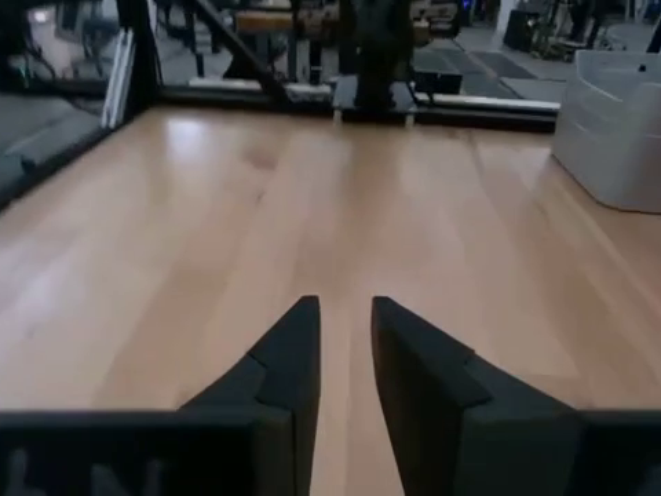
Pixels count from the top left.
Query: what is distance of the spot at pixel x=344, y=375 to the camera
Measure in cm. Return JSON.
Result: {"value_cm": 26}
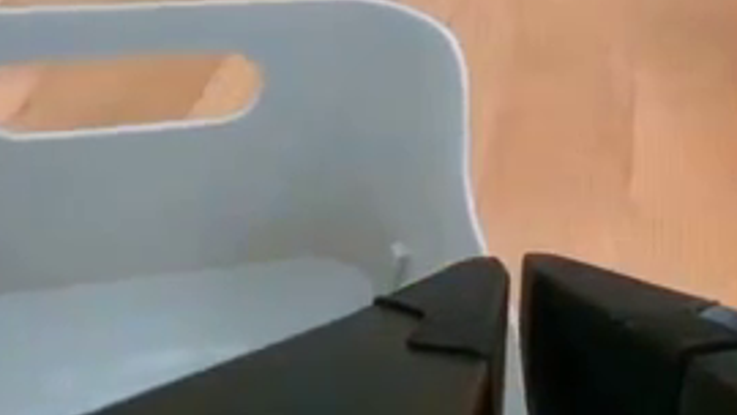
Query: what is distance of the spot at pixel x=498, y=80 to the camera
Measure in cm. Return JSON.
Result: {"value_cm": 33}
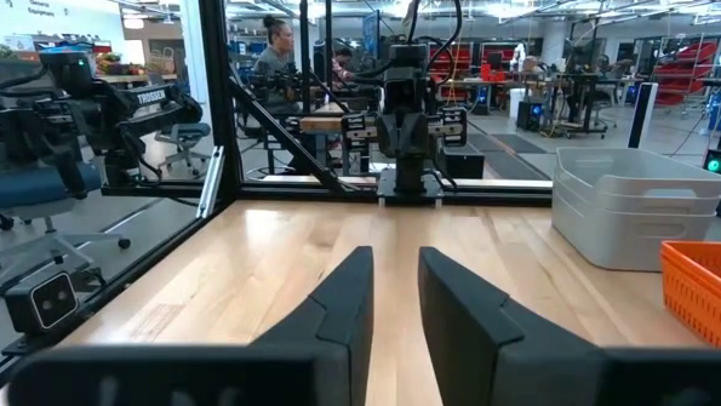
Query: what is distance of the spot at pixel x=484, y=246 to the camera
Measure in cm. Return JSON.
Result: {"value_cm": 57}
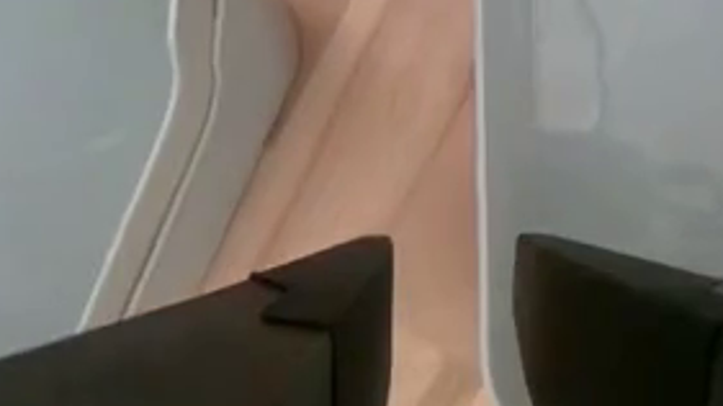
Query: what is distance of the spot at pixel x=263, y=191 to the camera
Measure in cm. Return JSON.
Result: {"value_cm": 27}
